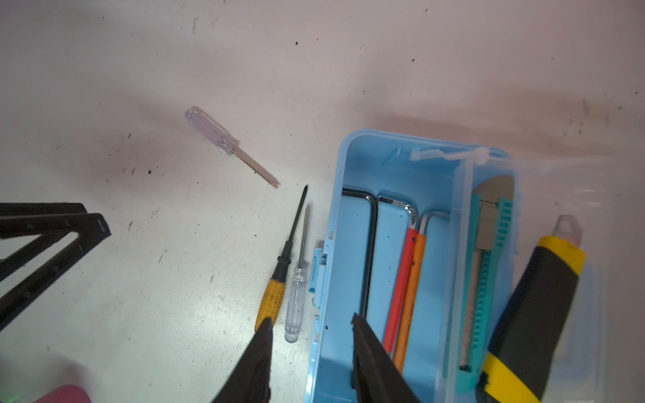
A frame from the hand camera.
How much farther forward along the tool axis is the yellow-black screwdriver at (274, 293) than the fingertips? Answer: about 11.5 cm
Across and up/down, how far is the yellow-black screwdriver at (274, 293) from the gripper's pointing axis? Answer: left by 3.6 cm and down by 10.6 cm
